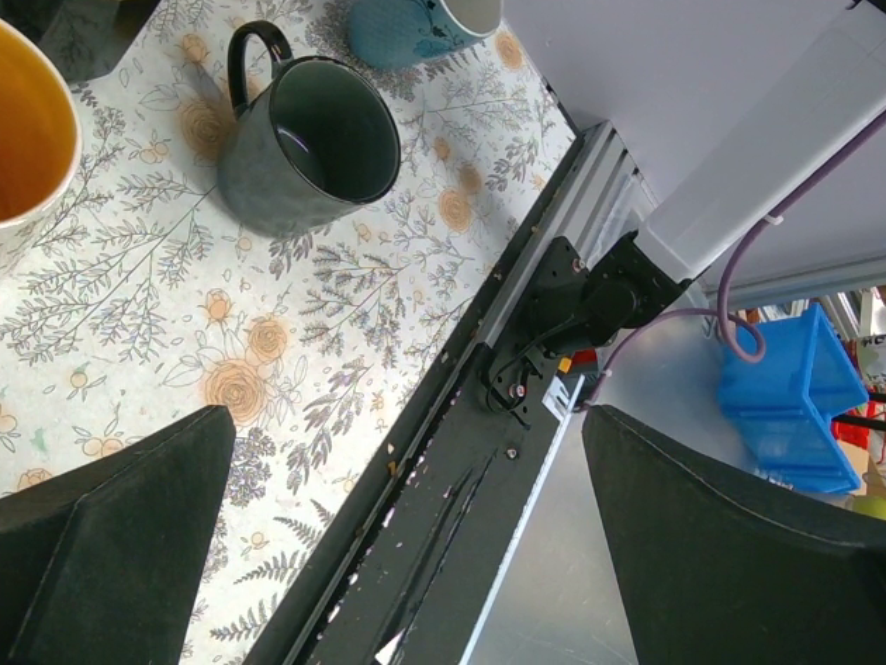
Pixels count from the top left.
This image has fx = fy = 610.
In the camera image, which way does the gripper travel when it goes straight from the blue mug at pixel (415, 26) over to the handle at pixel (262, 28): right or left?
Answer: left
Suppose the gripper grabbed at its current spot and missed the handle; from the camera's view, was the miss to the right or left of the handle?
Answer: right
